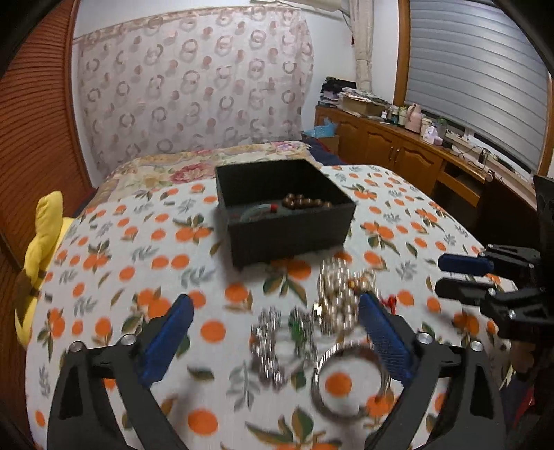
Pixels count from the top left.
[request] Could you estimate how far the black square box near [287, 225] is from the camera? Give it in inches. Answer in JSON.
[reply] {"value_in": 7.5}
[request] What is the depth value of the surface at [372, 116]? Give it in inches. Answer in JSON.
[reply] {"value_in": 58.4}
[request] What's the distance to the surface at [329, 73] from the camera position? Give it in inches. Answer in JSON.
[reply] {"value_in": 70.1}
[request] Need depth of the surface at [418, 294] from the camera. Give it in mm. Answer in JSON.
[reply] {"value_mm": 186}
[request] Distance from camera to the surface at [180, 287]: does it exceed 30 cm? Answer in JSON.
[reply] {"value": false}
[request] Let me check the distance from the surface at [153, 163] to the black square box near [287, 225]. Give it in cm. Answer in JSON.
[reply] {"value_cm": 126.6}
